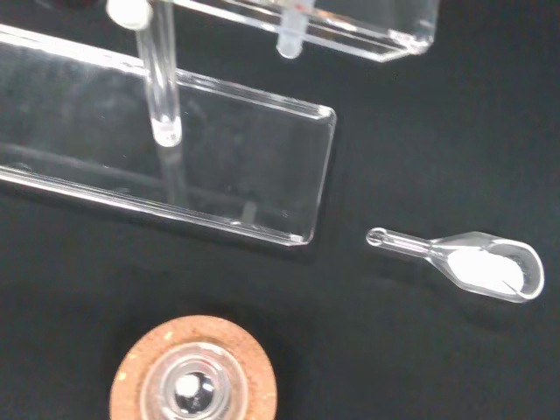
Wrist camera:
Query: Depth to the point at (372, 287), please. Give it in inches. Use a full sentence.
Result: Measured from the camera, the point at (372, 287) is 12.5 in away.
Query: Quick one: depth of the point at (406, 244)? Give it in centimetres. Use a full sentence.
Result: Along the camera's viewing axis, the point at (406, 244) is 32.7 cm out.
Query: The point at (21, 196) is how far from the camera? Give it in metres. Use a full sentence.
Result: Relative to the camera, the point at (21, 196) sits at a depth of 0.307 m.
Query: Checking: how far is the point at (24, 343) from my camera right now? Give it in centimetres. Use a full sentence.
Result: Along the camera's viewing axis, the point at (24, 343) is 28.0 cm out.
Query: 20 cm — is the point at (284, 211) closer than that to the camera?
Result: No
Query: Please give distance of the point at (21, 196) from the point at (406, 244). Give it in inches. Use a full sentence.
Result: The Euclidean distance from the point at (21, 196) to the point at (406, 244) measures 8.9 in.
